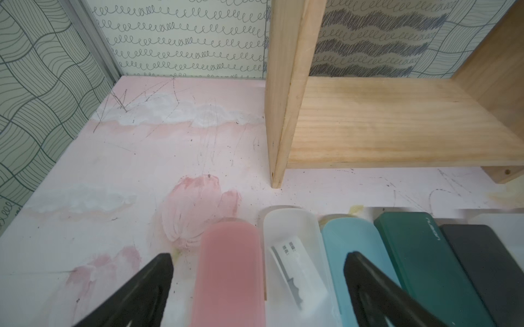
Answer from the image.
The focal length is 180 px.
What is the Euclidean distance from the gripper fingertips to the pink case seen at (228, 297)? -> About 13.6 centimeters straight-line.
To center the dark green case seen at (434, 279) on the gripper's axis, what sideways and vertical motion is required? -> Move 19.6 centimeters to the right and 11.7 centimeters down.
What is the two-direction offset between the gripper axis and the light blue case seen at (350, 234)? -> To center the light blue case seen at (350, 234) on the tool axis, the gripper moves 11.9 centimeters to the right and 10.2 centimeters down.
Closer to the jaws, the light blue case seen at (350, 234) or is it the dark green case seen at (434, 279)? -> The light blue case is nearest.
